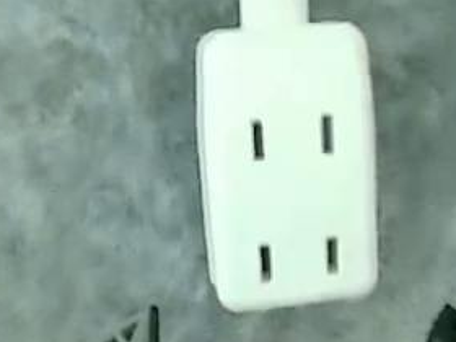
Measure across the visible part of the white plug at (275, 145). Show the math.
True span ≈ 3.2 cm
Edge pixels: (198, 149), (374, 140)
Span in the image = sqrt((374 - 198)^2 + (149 - 140)^2) = 176 px
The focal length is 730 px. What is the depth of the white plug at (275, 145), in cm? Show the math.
Depth = focal length * true span / span in the image = 730 * 3.2 / 176 = 13.3 cm
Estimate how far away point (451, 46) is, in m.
0.150
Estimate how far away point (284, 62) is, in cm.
12.7
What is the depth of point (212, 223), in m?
0.132
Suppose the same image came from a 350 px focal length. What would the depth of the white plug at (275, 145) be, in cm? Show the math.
Depth = focal length * true span / span in the image = 350 * 3.2 / 176 = 6.4 cm
